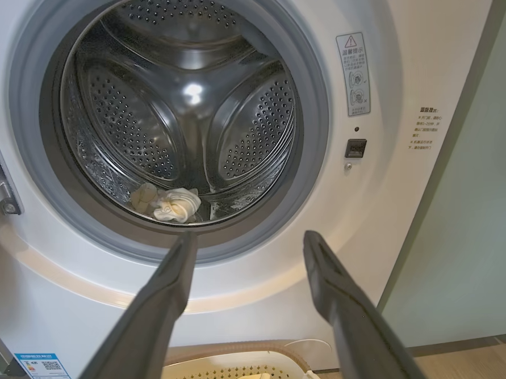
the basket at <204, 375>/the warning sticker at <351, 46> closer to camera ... the warning sticker
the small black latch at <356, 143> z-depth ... 312 mm
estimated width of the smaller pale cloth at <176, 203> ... 69 mm
